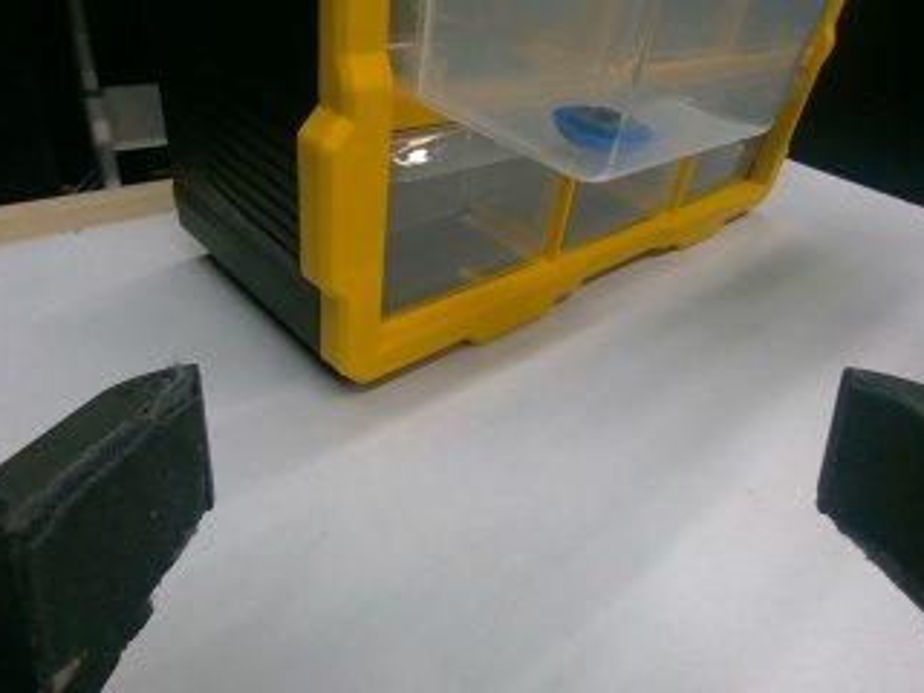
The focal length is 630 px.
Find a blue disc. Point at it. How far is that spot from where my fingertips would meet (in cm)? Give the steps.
Where the fingertips would meet: pixel (512, 388), depth ≈ 11.4 cm
Blue disc: pixel (593, 125), depth ≈ 16.2 cm
Forward = object depth - fingertip depth = 16.2 - 11.4 = 4.8 cm
Right of the fingertips ≈ 2.5 cm
Down from the fingertips ≈ -6.5 cm
Straight-line distance = sqrt(forward^2 + right^2 + down^2) = sqrt(4.8^2 + 2.5^2 + (-6.5)^2) = 8.5 cm
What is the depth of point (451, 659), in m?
0.180
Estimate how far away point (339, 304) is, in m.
0.228
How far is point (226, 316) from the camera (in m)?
0.299
